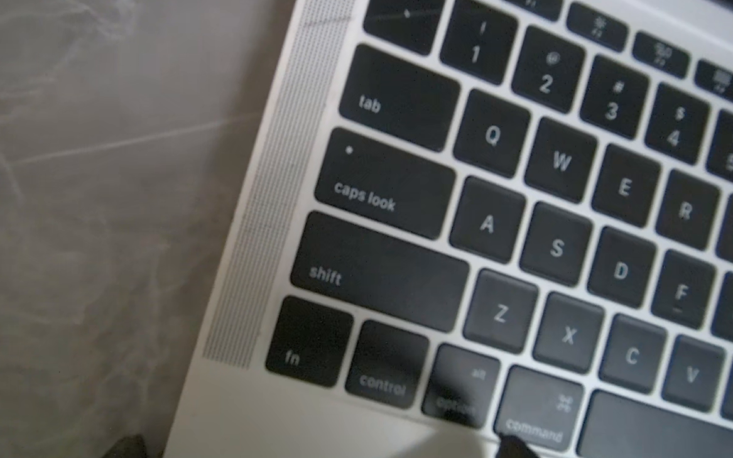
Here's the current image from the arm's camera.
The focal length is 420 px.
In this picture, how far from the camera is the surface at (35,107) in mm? 83 millimetres
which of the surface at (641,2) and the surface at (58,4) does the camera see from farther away the surface at (641,2)
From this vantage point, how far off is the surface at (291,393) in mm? 93 millimetres
